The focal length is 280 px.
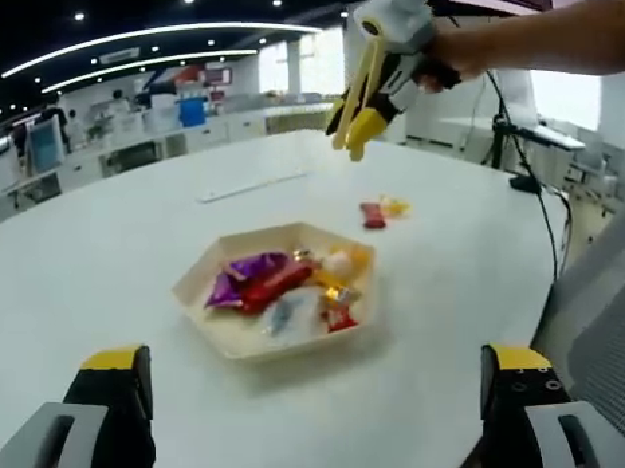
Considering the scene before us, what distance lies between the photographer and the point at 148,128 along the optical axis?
202.9 cm

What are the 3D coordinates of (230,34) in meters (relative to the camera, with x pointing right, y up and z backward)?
(-1.841, 4.398, -4.937)

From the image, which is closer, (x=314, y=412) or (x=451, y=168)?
(x=314, y=412)

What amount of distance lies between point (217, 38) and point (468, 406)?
6.99 m

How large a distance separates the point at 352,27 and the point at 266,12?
174.6cm

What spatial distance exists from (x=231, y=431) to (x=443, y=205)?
0.49 metres

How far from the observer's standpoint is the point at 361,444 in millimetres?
151

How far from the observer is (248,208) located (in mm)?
512

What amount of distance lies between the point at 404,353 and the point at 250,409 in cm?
13.5

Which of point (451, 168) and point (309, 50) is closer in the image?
point (451, 168)

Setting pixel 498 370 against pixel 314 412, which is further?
pixel 314 412

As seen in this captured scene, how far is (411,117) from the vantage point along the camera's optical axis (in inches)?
174.99

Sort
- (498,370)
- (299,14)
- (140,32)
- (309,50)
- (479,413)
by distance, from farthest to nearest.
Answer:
1. (309,50)
2. (299,14)
3. (140,32)
4. (479,413)
5. (498,370)

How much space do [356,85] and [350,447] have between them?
0.35 metres

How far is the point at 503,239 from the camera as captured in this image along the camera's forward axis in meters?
0.37

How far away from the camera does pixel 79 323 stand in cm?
23.8

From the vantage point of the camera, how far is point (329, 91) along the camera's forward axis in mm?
5174

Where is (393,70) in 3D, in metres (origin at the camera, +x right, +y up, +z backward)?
(0.088, 0.177, -0.262)

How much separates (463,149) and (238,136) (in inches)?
88.51

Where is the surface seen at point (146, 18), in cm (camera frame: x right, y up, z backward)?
(-288.2, 369.4, -317.2)

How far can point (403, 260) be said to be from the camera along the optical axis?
343mm

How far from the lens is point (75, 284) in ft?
0.99

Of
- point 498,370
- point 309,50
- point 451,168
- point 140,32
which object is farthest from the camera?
point 309,50
